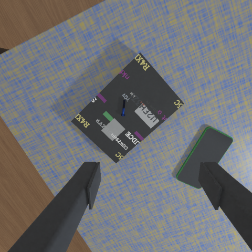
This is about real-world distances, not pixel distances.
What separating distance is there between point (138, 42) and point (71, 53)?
0.465 ft

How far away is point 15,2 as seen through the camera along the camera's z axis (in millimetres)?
896

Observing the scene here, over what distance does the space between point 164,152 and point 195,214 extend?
0.21 meters

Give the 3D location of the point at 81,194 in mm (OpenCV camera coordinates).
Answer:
(-21, 33, 86)

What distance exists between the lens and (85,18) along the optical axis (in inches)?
13.95

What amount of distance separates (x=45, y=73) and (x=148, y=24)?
237mm

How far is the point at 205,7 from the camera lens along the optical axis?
342mm

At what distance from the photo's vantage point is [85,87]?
39.1 cm

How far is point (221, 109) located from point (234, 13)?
19.3 centimetres

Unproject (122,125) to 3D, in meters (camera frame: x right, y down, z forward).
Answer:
(-0.007, -0.002, 0.384)

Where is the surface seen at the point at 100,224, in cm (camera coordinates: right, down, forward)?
(-6.8, 27.2, 49.0)

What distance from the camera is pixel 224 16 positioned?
34.6 centimetres

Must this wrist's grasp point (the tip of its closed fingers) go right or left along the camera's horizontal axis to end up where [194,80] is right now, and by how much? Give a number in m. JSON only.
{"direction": "right", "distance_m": 0.136}

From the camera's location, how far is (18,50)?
0.37 meters

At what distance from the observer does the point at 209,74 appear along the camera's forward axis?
1.235 ft

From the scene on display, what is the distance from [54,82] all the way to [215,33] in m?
0.35

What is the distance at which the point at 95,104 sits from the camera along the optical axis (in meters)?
0.37

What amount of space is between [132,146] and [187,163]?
14.6 centimetres

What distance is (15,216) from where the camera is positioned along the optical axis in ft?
4.09

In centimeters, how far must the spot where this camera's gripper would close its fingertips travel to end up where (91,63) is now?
32.1

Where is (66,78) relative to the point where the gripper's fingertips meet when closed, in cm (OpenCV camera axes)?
(-14.4, -13.1, 27.2)
